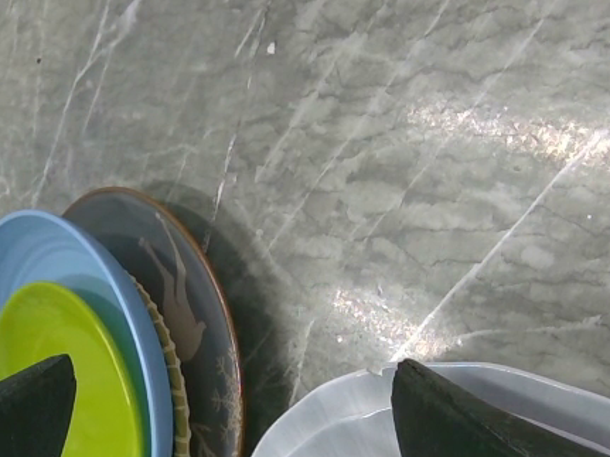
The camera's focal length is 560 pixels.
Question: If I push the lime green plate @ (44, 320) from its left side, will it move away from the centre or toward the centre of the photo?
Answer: toward the centre

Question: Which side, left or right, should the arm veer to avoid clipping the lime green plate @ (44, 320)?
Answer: right

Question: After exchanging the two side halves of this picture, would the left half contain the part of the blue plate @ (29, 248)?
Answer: no

